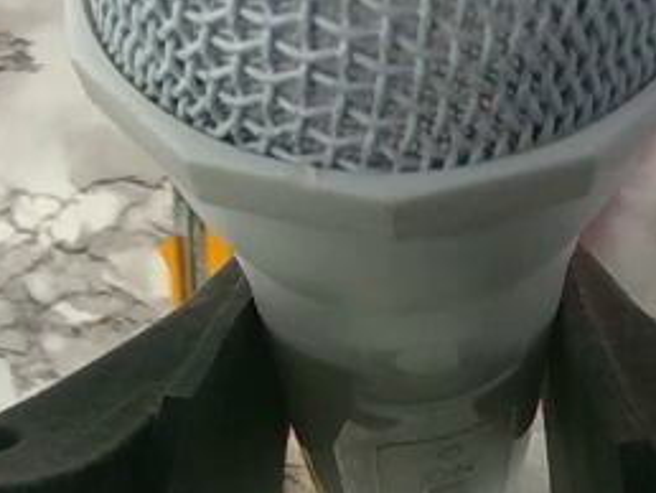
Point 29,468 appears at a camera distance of 2.8 inches.
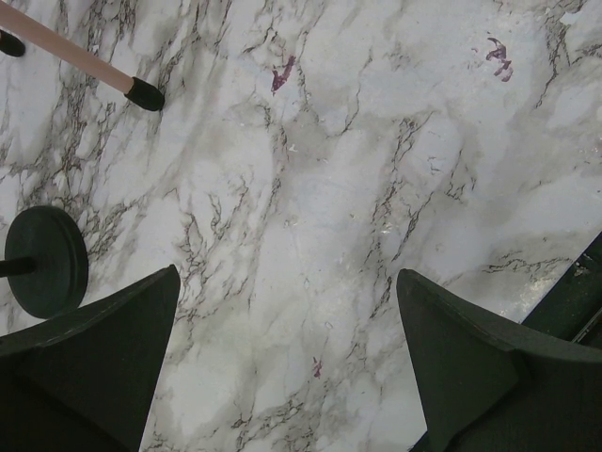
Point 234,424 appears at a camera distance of 11.4 inches.
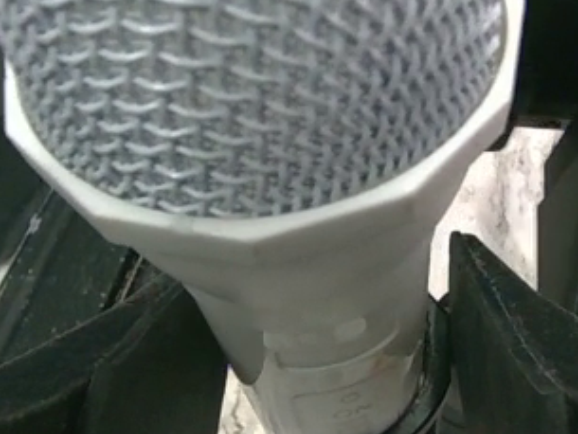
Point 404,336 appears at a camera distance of 5.0 inches.
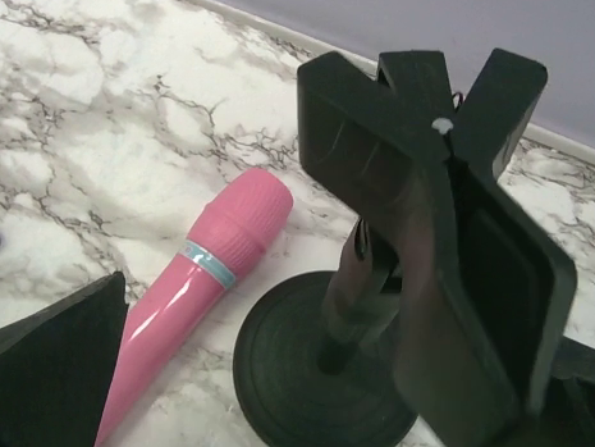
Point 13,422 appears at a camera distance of 3.5 inches.
